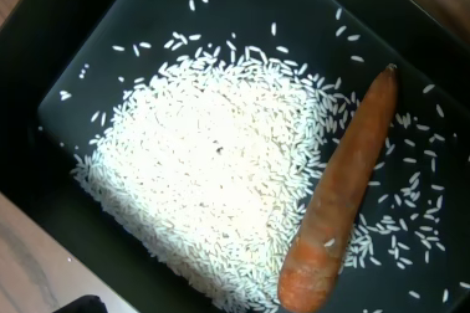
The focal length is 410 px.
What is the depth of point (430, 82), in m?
0.210
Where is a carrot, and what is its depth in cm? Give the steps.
Pixel: (315, 257)
Edge pixels: (295, 312), (377, 77)
Span in the image = sqrt((377 - 295)**2 + (312 - 77)**2) = 249 px
Real span ~ 12.3 cm
Distance from the camera = focal length * real span / span in the image = 410 * 12.3 / 249 = 20.3 cm
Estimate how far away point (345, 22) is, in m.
0.212
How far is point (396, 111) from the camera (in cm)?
20.8
